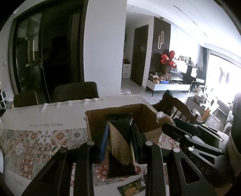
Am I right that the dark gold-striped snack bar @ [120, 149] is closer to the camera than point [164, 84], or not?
yes
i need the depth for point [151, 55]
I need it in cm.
223 centimetres
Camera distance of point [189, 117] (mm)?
496 millimetres
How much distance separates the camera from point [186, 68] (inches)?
108 inches
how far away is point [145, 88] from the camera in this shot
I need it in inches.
109 inches
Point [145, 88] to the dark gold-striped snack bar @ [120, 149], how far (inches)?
112 inches
